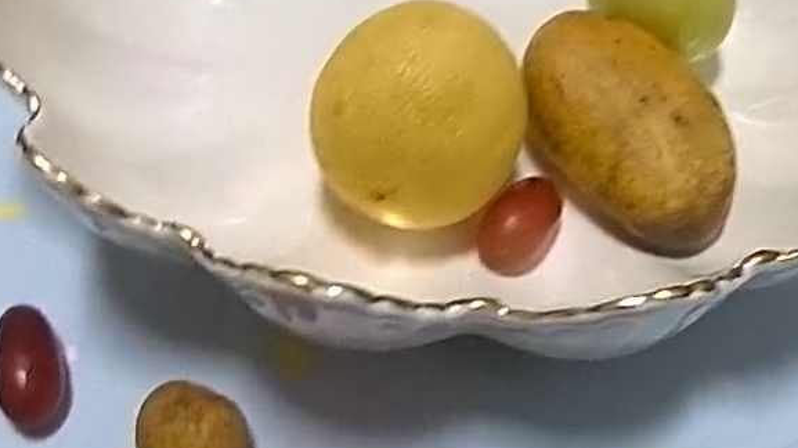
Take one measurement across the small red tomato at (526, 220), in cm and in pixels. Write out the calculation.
Physical size ≈ 2.8 cm
Endpoints: (483, 264), (557, 190)
Size in pixels = √((557 − 483)² + (264 − 190)²) = 105 px
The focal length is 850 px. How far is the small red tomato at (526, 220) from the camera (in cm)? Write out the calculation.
Distance from the camera = focal length × physical size ÷ size in pixels = 850 × 2.8 ÷ 105 = 22.7 cm
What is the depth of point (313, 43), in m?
0.28
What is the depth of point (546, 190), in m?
0.22
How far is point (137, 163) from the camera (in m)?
0.22
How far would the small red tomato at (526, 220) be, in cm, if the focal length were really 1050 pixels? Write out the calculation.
Distance from the camera = focal length × physical size ÷ size in pixels = 1050 × 2.8 ÷ 105 = 28.0 cm
